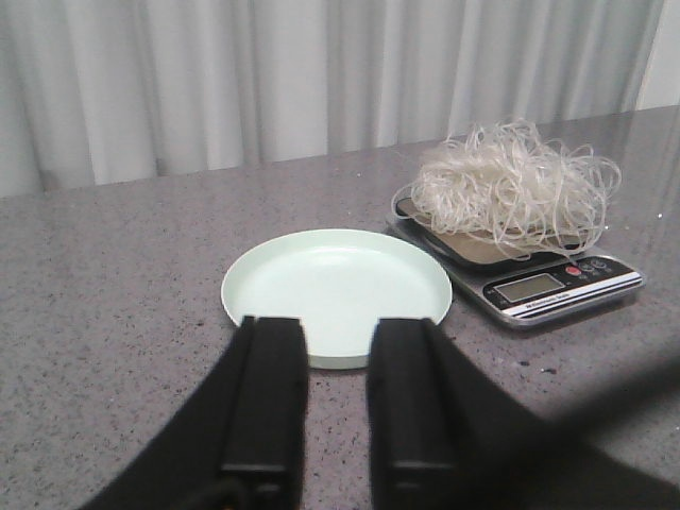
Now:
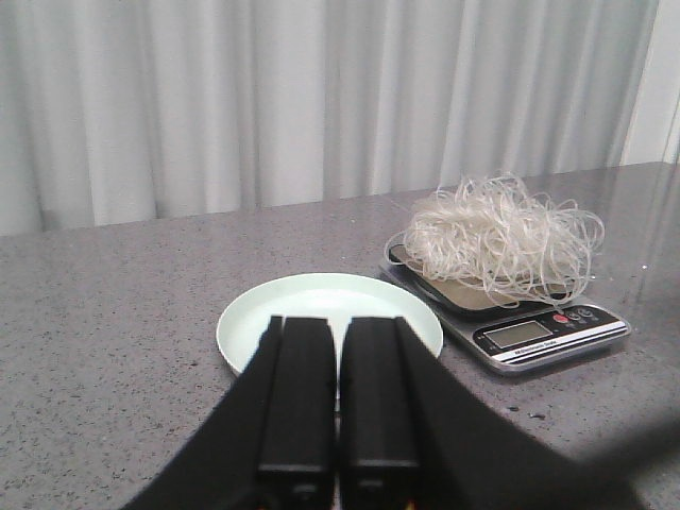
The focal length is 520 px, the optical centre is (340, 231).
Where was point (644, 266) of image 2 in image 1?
[659, 214]
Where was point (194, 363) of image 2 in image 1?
[200, 323]
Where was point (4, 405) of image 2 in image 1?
[10, 368]
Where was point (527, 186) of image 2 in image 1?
[540, 132]
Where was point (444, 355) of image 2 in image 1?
[453, 310]
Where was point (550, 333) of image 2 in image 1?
[563, 285]
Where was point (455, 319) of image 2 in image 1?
[464, 273]
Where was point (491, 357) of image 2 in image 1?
[501, 311]
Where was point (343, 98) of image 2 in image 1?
[346, 44]
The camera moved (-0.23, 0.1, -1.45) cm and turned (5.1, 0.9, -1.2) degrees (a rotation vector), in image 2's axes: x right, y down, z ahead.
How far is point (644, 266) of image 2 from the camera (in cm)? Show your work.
Same point in image 1: (659, 214)
Lens distortion: small
Without the rotation = (659, 214) rotated by (-5.1, -0.9, 1.2) degrees = (648, 267)
Disparity in x = 648 - 644 = 4 px, too small to triangulate
Depth ~ 61.4 cm
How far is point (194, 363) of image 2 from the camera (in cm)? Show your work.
Same point in image 1: (200, 323)
Lens distortion: small
Without the rotation = (200, 323) rotated by (-5.1, -0.9, 1.2) degrees = (186, 369)
Disparity in x = 186 - 194 = -8 px, too small to triangulate
Depth ~ 41.3 cm
